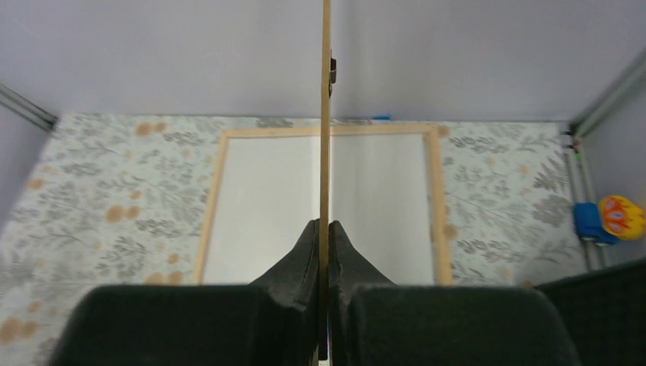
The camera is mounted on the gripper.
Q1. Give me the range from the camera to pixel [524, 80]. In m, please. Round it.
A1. 0.55

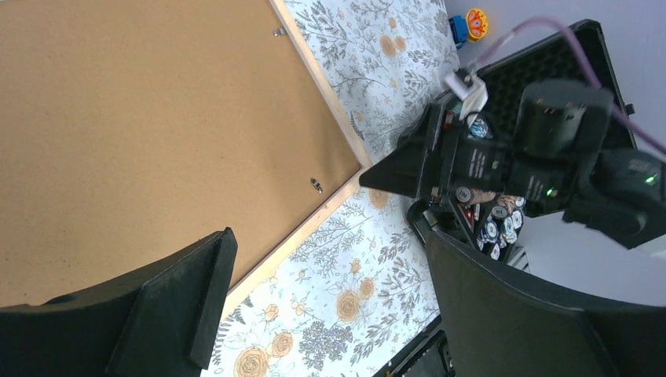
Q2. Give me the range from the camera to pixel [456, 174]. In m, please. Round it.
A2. 0.37

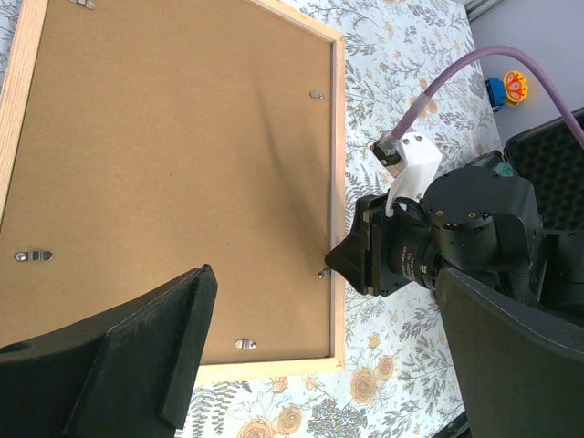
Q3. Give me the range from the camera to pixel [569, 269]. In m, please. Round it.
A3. 0.25

